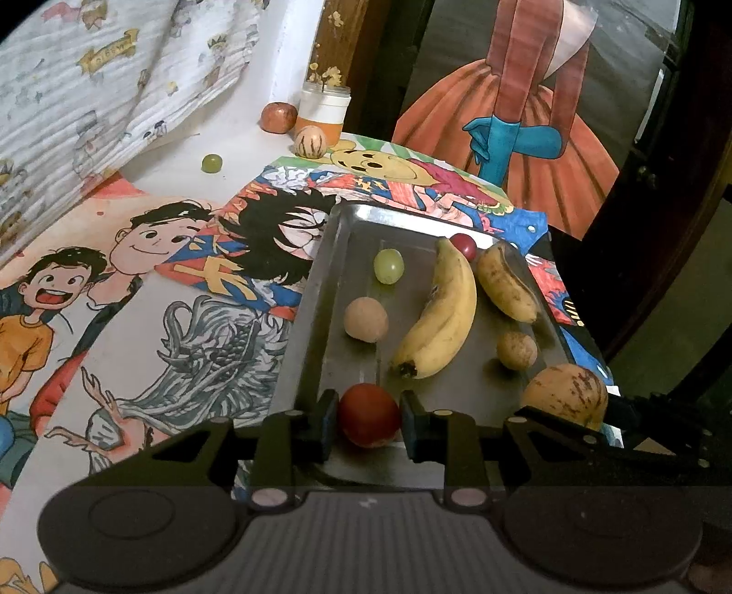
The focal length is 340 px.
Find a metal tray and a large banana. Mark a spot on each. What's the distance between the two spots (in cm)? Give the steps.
Metal tray: at (316, 292), depth ≈ 21.7 cm
Large banana: at (442, 315), depth ≈ 20.1 cm
Offset in the image plane ≈ 7.9 cm
Depth offset = 21.7 - 20.1 = 1.6 cm
Straight-line distance = sqrt(offset in the image plane^2 + depth offset^2) = sqrt(7.9^2 + 1.6^2) = 8.1 cm
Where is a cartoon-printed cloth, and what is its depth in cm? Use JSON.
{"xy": [137, 329], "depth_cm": 16.3}
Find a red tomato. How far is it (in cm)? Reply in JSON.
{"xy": [368, 415], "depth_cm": 13.4}
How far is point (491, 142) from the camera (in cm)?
71.4
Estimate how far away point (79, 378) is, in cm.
12.8
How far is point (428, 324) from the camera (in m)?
0.195
